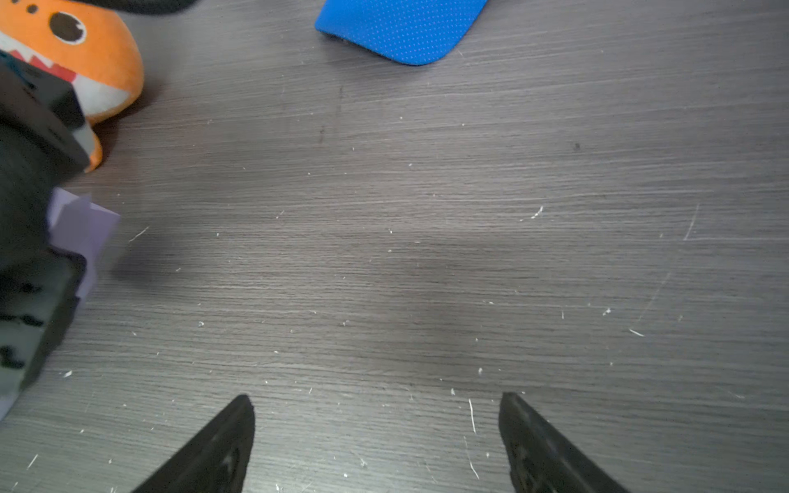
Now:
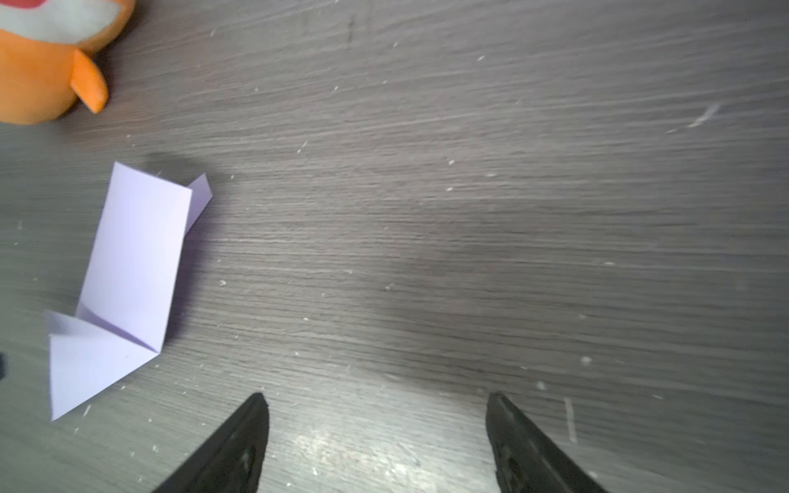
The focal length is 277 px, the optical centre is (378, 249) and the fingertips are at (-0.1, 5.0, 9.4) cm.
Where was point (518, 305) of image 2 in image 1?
[436, 333]
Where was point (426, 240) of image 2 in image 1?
[373, 287]
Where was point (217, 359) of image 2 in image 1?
[190, 393]
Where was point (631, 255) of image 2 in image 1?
[503, 297]
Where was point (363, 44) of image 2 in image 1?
[331, 146]
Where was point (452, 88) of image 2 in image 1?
[391, 182]
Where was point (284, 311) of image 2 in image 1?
[257, 346]
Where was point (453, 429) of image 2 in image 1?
[391, 433]
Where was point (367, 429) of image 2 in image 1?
[324, 442]
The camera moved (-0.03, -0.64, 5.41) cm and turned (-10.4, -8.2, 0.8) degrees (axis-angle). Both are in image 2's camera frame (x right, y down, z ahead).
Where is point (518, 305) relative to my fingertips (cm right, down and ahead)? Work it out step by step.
Match in image 1: (436, 333)
Lens distortion: small
Without the rotation = (436, 333) rotated by (10.4, 8.2, -0.8) degrees = (477, 282)
Shift in x = 477 - 518 = -41 px
Pixels from centre = 477 - 378 = 99 px
Depth = (focal length × move right - pixels from centre × move ahead) / shift = (277 × (-0.03) - 99 × 5.41) / (-41) = (-8.31 - 535.59) / (-41) = -543.9 / (-41) = 13.3 cm
Right of the camera = (x - centre x) × depth / focal length = (518 - 378) × 13.3 / 277 = 6.7 cm
Down from the camera = (y - centre y) × depth / focal length = (305 - 249) × 13.3 / 277 = 2.7 cm
Offset = (right, down, depth) - fingertips = (6.7, 2.7, 13.3) - (-0.1, 5.0, 9.4) = (6.8, -2.3, 3.9) cm
Between the fingers? no
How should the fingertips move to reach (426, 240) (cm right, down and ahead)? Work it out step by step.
Match in image 1: (373, 287)
Lens distortion: small
Without the rotation = (373, 287) rotated by (10.4, 8.2, -0.8) degrees = (413, 236)
Shift in x = 413 - 426 = -13 px
Pixels from centre = 413 - 378 = 35 px
Depth = (focal length × move right - pixels from centre × move ahead) / shift = (277 × (-0.03) - 35 × 5.41) / (-13) = (-8.31 - 189.35) / (-13) = -197.66 / (-13) = 15.2 cm
Right of the camera = (x - centre x) × depth / focal length = (426 - 378) × 15.2 / 277 = 2.6 cm
Down from the camera = (y - centre y) × depth / focal length = (240 - 249) × 15.2 / 277 = -0.5 cm
Offset = (right, down, depth) - fingertips = (2.6, -0.5, 15.2) - (-0.1, 5.0, 9.4) = (2.7, -5.5, 5.8) cm
Between the fingers? no
